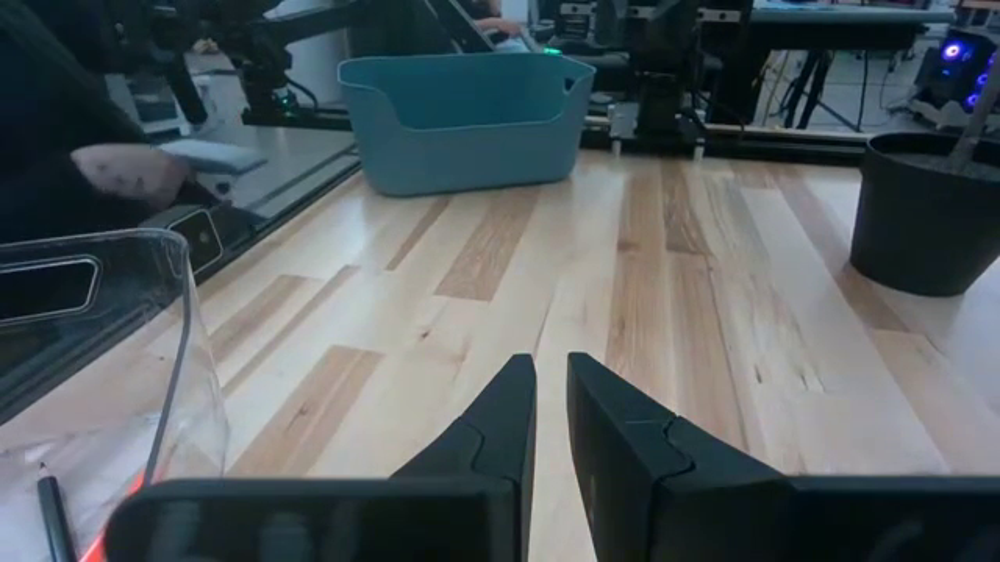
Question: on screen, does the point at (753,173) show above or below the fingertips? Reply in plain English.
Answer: The point at (753,173) appears above the fingertips in the image.

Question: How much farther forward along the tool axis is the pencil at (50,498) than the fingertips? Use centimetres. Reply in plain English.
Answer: Looking down the gripper's axis, the fingertips are behind the pencil at (50,498) by 8.5 cm.

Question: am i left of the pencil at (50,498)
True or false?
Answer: False

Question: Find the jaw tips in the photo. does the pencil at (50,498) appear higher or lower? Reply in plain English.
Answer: The pencil at (50,498) is lower in the photo.

